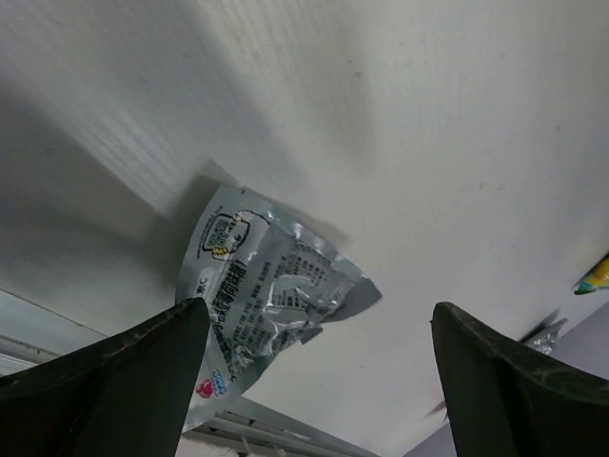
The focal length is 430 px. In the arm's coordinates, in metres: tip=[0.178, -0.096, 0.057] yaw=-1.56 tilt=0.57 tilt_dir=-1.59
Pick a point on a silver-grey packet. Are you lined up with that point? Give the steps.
Silver-grey packet: pixel (271, 279)
Spot straight below the gripper: (285, 260)
Gap right in the picture ≈ -0.007 m
Gap up in the picture ≈ -0.005 m
Picture right, in the arm's axes = (cos(yaw), sin(yaw)) = (cos(-1.56), sin(-1.56)) = (0.011, -1.000)
Picture up, in the arm's axes = (-sin(yaw), cos(yaw)) = (1.000, 0.011)
Move = gap right × picture right + gap up × picture up = -0.007 × (0.011, -1.000) + (-0.005) × (1.000, 0.011) = (-0.005, 0.007) m
New position = tip + move = (0.178, -0.096) + (-0.005, 0.007) = (0.173, -0.089) m
Distance to move = √((-0.005)² + 0.007²) = 0.009 m
Lined up (within 0.02 m)? 0.009 < 0.02, so yes
